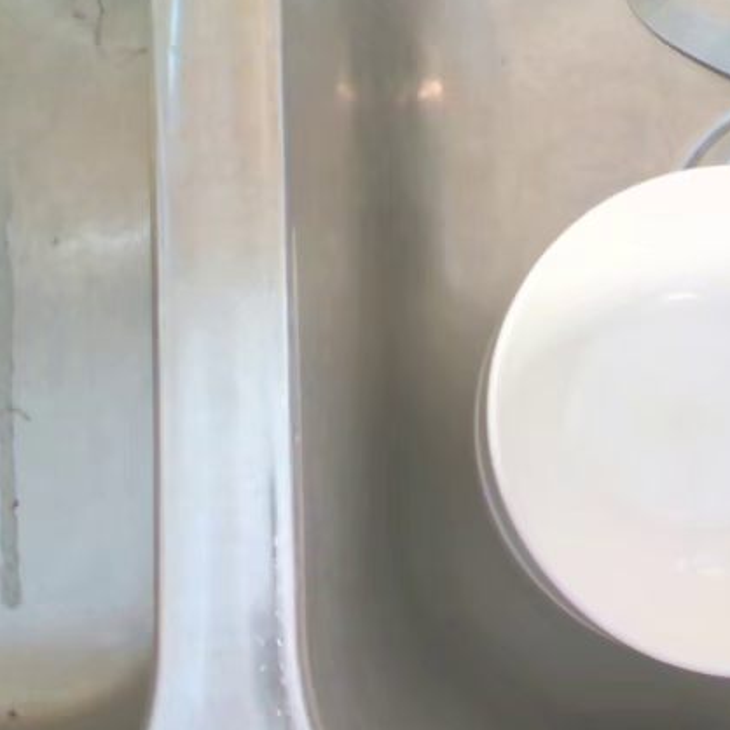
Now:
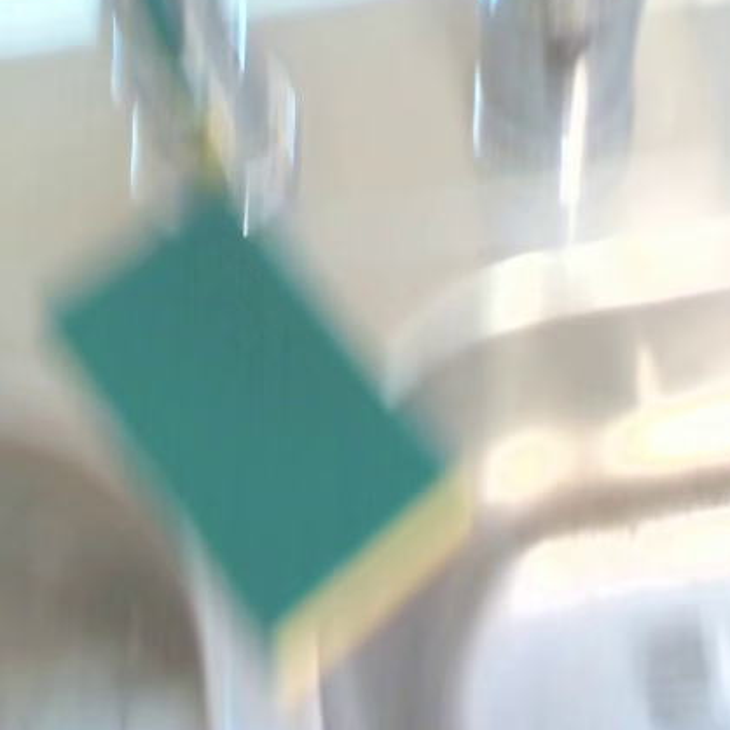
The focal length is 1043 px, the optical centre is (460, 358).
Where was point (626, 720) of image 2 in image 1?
[609, 26]
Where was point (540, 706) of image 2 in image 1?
[524, 1]
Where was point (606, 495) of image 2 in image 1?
out of view
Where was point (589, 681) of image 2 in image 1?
out of view
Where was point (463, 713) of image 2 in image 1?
out of view
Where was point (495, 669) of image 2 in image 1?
out of view
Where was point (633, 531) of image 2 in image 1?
out of view
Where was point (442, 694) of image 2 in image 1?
out of view
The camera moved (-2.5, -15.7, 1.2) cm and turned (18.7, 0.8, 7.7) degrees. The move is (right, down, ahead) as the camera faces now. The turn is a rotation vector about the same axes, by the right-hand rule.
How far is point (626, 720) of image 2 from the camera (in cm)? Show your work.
Match in image 1: (609, 26)
Lens distortion: small
Without the rotation = (609, 26) rotated by (-18.7, -0.8, -7.7) degrees = (566, 361)
Disparity in y = 361 - 720 = -359 px
Pixels from centre = 361 - 358 = 3 px
Depth = (focal length * move down - pixels from centre * move ahead) / disparity = (1043 * (-15.7) - 3 * 1.2) / (-359) = (-16375.1 - 3.6) / (-359) = -16378.7 / (-359) = 45.6 cm
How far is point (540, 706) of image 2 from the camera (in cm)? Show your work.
Match in image 1: (524, 1)
Lens distortion: small
Without the rotation = (524, 1) rotated by (-18.7, -0.8, -7.7) degrees = (483, 350)
Disparity in y = 350 - 706 = -356 px
Pixels from centre = 350 - 358 = -8 px
Depth = (focal length * move down - pixels from centre * move ahead) / disparity = (1043 * (-15.7) - (-8) * 1.2) / (-356) = (-16375.1 - (-9.6)) / (-356) = -16365.5 / (-356) = 46.0 cm
